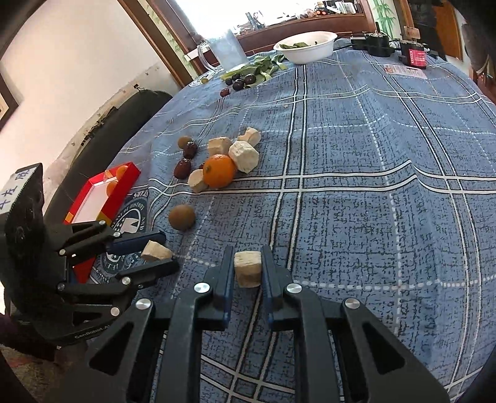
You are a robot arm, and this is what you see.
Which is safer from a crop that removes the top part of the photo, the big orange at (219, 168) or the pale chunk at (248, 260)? The pale chunk
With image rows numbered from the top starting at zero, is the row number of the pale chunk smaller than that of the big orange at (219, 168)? No
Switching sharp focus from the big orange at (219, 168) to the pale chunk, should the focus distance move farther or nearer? Nearer
